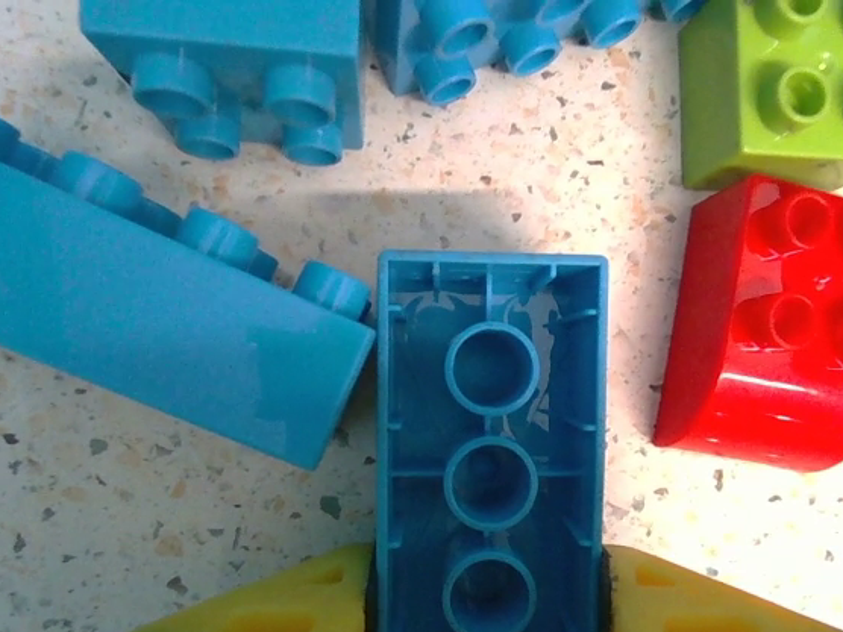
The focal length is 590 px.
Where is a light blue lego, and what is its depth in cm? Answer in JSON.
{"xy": [152, 303], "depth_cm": 6.8}
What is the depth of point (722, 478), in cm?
11.4
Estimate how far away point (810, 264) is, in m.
0.097
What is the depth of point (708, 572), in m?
0.113
